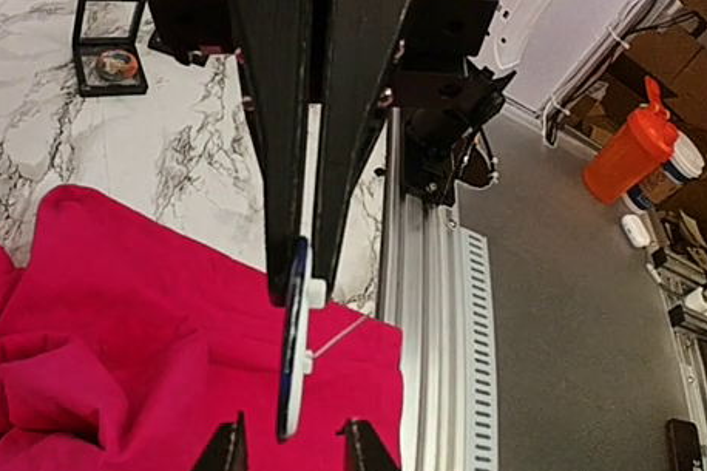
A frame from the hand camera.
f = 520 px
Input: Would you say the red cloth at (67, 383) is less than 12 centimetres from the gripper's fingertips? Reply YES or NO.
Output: NO
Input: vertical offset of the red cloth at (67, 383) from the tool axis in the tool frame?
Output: down by 8.8 centimetres
